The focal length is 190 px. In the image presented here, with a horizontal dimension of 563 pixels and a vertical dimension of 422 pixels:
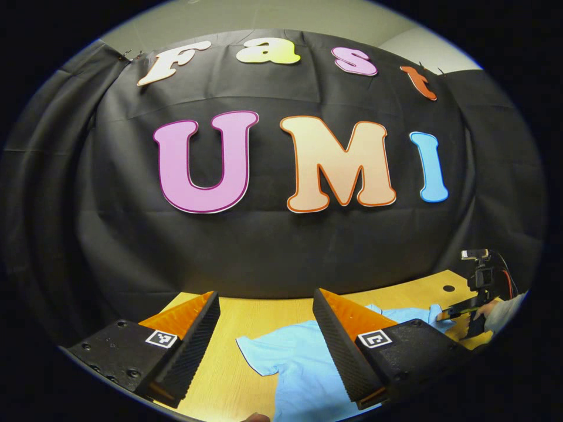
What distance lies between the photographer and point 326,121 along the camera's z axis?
46.6cm

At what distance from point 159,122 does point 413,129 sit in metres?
0.827

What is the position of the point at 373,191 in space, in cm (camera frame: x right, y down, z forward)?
(25.7, -6.1, 47.5)

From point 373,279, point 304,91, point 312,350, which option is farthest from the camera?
point 373,279

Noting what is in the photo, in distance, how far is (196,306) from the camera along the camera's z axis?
106mm

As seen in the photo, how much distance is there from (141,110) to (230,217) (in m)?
0.547

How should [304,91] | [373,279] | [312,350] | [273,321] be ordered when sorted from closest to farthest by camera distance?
[312,350]
[273,321]
[304,91]
[373,279]

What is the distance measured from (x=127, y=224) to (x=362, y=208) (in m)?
0.715

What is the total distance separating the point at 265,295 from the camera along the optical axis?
51.5 centimetres

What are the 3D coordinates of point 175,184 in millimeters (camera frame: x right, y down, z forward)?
(-284, -83, 443)

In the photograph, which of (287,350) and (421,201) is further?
(421,201)

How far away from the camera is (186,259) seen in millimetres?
481

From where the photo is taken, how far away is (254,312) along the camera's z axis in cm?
44.5

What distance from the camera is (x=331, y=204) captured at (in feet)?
1.558

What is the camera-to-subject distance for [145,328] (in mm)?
56

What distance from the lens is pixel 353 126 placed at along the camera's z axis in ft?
1.532

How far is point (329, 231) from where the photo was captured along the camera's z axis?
48.6 cm

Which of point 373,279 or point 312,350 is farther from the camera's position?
point 373,279

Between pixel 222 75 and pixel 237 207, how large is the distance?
515 millimetres

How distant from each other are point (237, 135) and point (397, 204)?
0.504 meters

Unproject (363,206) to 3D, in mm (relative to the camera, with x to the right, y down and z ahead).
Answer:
(226, -14, 479)

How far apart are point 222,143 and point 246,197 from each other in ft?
0.562

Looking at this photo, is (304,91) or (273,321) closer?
(273,321)
